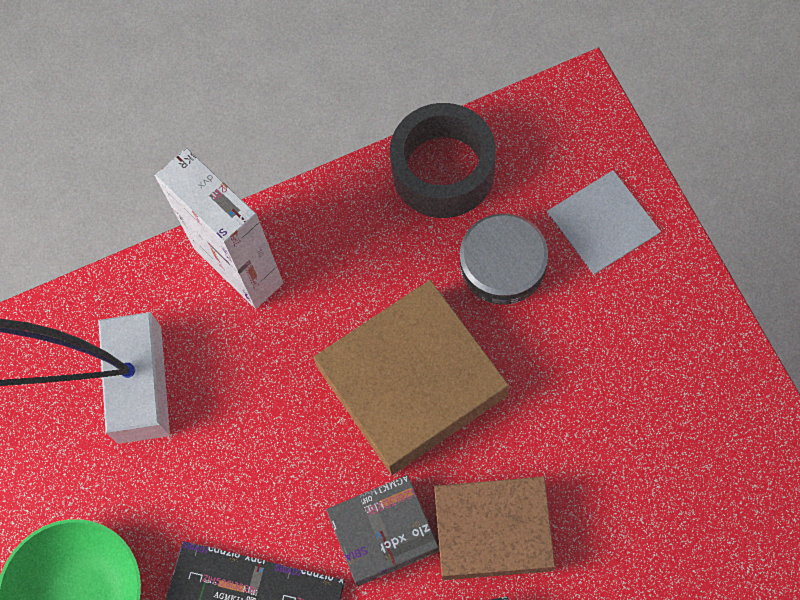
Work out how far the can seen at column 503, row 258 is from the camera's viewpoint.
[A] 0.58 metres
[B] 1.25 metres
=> [B] 1.25 metres
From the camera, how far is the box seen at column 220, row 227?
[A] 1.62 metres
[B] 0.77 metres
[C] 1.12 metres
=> [C] 1.12 metres
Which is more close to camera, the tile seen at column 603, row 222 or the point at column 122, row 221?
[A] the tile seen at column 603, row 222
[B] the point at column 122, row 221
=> [A] the tile seen at column 603, row 222
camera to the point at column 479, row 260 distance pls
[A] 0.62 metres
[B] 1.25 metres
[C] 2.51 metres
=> [B] 1.25 metres
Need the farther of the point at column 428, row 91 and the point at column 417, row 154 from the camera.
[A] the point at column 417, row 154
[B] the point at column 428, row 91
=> [B] the point at column 428, row 91
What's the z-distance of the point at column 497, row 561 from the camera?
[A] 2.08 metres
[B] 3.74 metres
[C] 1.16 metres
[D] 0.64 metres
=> [C] 1.16 metres
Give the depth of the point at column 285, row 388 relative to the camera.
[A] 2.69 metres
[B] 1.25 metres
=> [B] 1.25 metres
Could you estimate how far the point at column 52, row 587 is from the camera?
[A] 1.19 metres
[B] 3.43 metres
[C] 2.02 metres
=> [A] 1.19 metres
